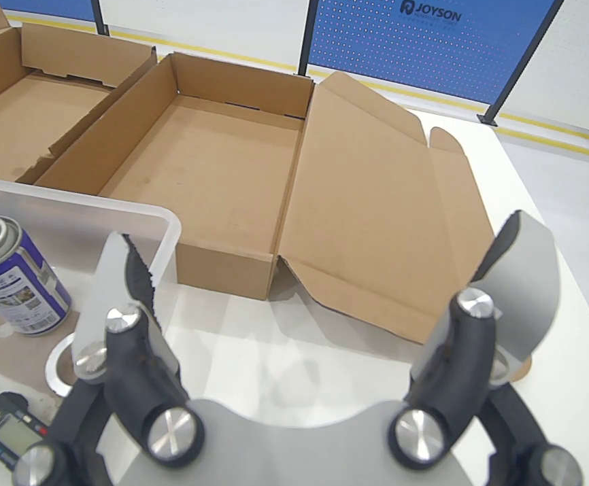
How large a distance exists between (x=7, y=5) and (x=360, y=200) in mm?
3302

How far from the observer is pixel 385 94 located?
2.28 meters

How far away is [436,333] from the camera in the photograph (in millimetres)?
85

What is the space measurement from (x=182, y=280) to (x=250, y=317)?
7.0 centimetres

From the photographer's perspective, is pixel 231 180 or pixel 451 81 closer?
pixel 231 180

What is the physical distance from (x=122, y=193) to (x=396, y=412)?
37.0cm

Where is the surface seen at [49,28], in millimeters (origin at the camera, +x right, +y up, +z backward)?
(-351, 304, -427)

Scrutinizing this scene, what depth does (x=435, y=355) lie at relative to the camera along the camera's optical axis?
3.15 inches

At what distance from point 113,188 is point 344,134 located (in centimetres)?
27.7

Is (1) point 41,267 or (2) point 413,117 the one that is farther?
(2) point 413,117

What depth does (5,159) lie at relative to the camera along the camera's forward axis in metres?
0.36

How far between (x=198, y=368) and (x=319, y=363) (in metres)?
0.10

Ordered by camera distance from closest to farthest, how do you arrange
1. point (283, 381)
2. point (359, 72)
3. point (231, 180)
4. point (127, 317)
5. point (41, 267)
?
point (127, 317) → point (41, 267) → point (283, 381) → point (231, 180) → point (359, 72)

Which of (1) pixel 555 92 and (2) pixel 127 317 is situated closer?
(2) pixel 127 317

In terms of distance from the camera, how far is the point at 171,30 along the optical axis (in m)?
2.19

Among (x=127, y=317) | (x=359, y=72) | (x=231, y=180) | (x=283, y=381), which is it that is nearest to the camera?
(x=127, y=317)

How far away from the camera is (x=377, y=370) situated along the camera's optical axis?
0.28 meters

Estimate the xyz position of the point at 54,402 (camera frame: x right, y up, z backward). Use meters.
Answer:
(-0.169, -0.112, -0.232)

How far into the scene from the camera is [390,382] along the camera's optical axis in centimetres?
27.8

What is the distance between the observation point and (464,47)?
200.0 centimetres

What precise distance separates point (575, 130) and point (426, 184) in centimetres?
288.6

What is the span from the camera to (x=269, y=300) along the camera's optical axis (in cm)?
30.8

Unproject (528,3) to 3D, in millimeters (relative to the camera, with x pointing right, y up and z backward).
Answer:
(1416, 1440, -1735)
